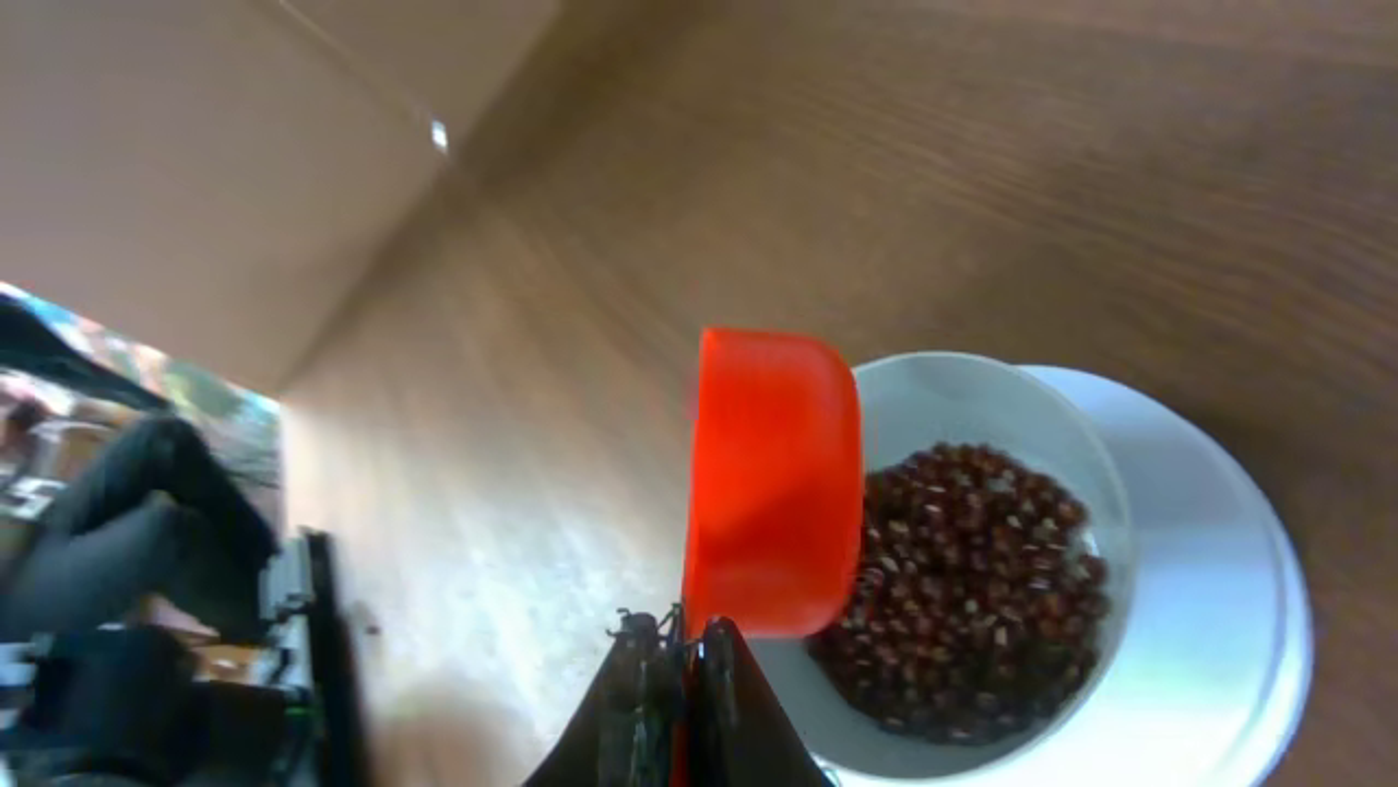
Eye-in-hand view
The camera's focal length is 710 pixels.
Operator: How long is the orange scoop please? No need to be exact. Answer in a sentence.
Robot: I'd say 5cm.
Operator: If I'm looking through this camera, how far away is the orange scoop? No need to be exact. Tell me briefly.
Robot: 10cm, roughly.
Operator: Could you work out the distance between the bowl at 940,396 and the orange scoop at 778,468? No need to be exact. Answer in a sentence.
Robot: My estimate is 14cm.
